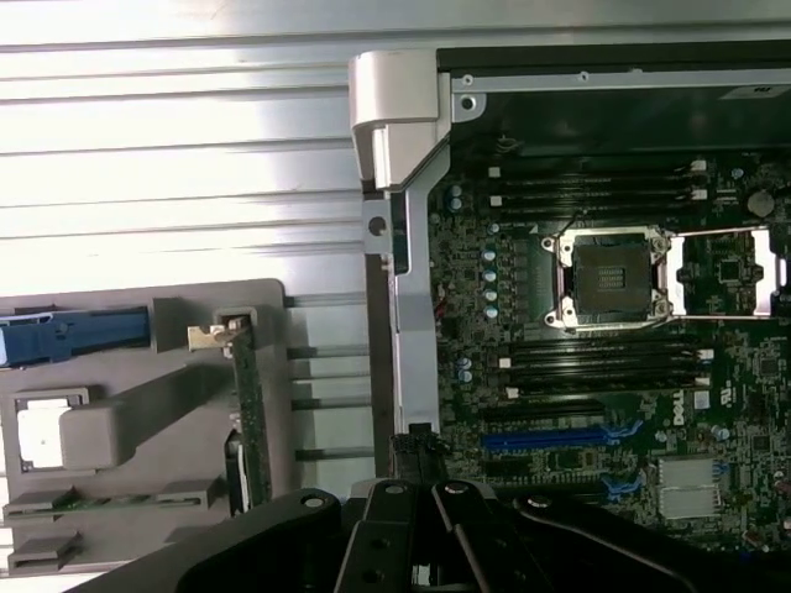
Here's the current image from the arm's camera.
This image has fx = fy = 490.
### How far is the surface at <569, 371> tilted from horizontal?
3 deg

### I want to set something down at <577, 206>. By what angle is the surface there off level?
3 deg

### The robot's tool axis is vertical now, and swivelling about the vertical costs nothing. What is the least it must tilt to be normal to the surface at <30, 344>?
86 deg

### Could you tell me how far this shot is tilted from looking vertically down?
1 deg

